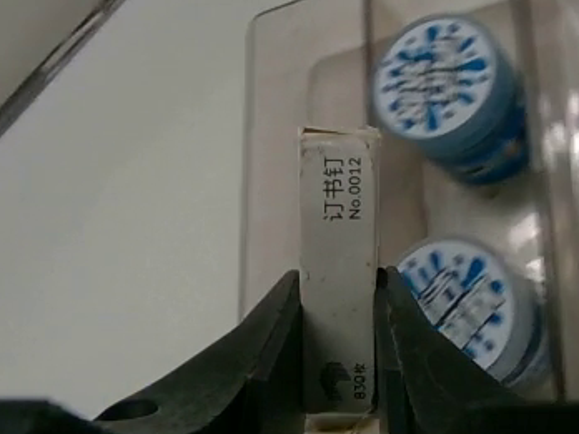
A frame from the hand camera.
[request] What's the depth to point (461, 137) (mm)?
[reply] ~279 millimetres
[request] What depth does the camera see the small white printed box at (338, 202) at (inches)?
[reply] ~4.8 inches
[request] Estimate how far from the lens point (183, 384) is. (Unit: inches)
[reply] ~3.4 inches
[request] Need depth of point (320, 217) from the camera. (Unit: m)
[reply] ~0.122 metres
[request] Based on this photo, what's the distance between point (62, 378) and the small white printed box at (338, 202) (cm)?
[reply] ~43.2 centimetres
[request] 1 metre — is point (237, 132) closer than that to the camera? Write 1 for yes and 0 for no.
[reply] 1
